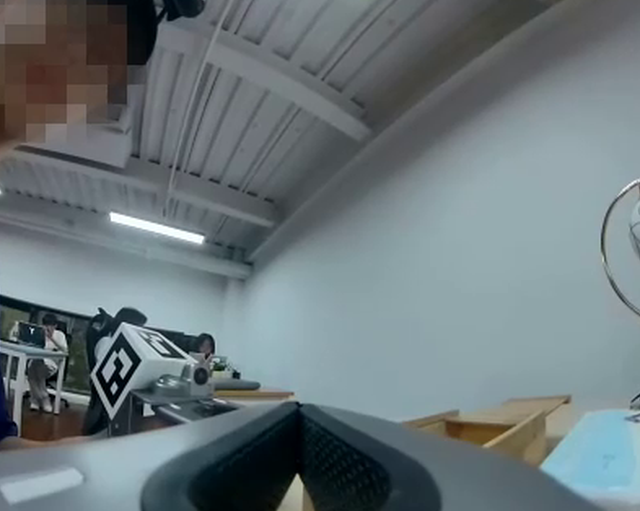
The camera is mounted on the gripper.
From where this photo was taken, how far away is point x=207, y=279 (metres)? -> 4.030 m.
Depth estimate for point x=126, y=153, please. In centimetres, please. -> 202.2 cm.
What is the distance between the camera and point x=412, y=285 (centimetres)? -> 150.1 cm.
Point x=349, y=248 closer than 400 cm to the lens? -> Yes.
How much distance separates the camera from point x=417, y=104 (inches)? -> 66.2 in.
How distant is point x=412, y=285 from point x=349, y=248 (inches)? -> 27.8 in.
